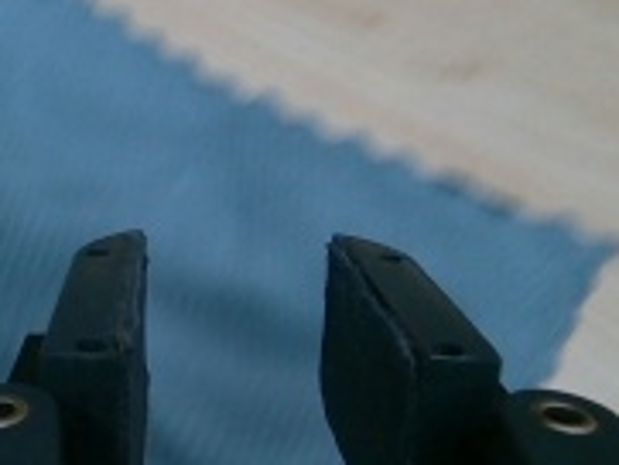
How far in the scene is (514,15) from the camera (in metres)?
0.24

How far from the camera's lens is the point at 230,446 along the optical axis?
0.511 feet

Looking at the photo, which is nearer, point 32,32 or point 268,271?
point 268,271

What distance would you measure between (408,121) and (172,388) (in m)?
0.10

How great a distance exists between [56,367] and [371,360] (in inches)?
1.40

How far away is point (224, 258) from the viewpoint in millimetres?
180

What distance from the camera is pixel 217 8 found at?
8.94 inches

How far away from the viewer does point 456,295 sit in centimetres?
18.6

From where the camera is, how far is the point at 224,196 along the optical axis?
190mm

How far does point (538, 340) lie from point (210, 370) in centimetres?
7.7

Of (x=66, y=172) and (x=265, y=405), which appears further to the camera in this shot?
(x=66, y=172)

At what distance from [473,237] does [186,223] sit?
0.07 metres

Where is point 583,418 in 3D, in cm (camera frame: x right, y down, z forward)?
(2.5, 1.8, 7.5)

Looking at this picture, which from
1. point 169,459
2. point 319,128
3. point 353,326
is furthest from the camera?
point 319,128

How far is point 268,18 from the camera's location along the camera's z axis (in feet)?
0.75

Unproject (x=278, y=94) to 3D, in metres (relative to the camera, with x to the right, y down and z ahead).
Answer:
(-0.010, -0.039, 0.212)

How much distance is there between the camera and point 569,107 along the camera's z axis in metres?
0.23

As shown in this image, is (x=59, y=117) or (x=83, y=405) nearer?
(x=83, y=405)

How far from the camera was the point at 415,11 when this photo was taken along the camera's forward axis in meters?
0.24

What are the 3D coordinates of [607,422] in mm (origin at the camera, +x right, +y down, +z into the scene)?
(27, 18, 74)

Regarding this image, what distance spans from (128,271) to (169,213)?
9.4 centimetres

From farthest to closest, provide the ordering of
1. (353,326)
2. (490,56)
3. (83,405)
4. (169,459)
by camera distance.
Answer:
1. (490,56)
2. (169,459)
3. (353,326)
4. (83,405)

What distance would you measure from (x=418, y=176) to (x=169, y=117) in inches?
2.69
